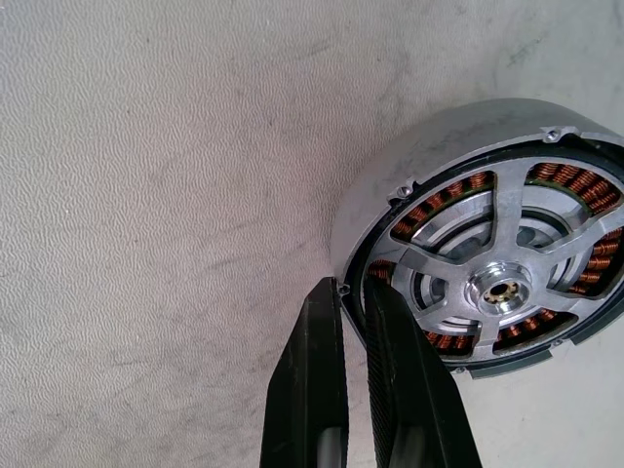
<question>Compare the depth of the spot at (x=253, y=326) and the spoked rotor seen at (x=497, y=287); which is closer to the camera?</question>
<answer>spoked rotor seen at (x=497, y=287)</answer>
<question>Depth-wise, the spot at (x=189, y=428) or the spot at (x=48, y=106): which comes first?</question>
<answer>spot at (x=48, y=106)</answer>
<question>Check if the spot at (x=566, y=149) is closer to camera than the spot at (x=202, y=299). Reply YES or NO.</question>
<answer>YES</answer>
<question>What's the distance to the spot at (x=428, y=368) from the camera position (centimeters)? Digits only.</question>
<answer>6.8</answer>
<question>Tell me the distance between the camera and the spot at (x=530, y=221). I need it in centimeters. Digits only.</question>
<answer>8.8</answer>
